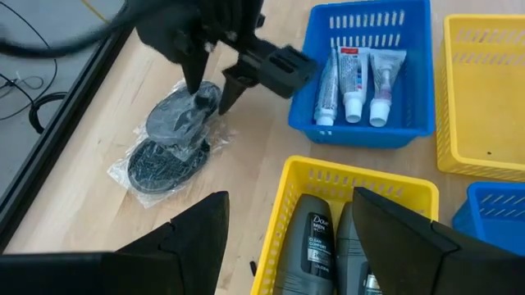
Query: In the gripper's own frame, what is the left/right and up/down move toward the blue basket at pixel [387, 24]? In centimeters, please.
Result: 12.2 centimeters to the right, then 8.6 centimeters up
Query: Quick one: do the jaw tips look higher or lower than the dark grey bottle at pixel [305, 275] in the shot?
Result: higher
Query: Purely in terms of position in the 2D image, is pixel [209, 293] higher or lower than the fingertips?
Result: lower
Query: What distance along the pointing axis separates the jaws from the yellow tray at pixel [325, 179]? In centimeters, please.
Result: 10.7 centimeters
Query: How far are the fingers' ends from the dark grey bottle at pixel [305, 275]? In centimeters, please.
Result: 11.0 centimeters
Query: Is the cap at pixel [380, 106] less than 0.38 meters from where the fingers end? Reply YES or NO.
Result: YES
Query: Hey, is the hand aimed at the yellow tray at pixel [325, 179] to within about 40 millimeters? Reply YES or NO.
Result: NO
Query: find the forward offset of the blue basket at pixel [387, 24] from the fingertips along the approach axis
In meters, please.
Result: 0.217 meters
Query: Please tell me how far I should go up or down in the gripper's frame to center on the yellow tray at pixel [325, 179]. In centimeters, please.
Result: 4.5 centimeters down
